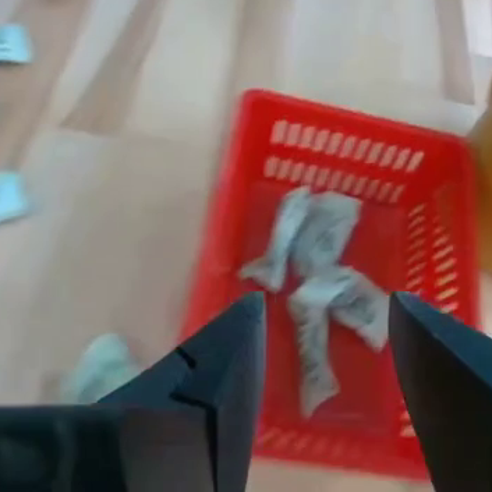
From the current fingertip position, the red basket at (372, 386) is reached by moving 27 millimeters to the right, 84 millimeters down and 79 millimeters forward.
